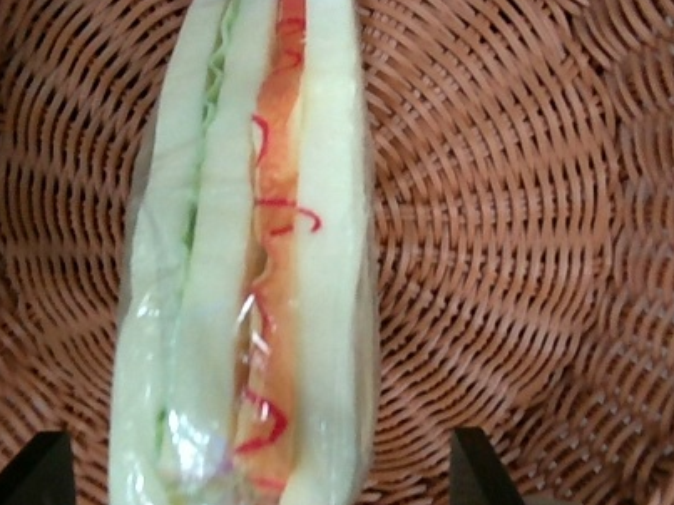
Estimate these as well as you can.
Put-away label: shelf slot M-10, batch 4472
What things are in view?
wrapped sandwich, wicker basket, dark gripper tips
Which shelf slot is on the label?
The shelf slot is M-10.
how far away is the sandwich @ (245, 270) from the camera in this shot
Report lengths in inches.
5.3 inches.
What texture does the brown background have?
It has a woven texture with curved, radiating rows.
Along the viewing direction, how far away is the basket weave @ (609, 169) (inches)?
8.1 inches.
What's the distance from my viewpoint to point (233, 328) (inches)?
5.1 inches.
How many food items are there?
There is one food item.
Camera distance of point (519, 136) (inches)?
8.0 inches.
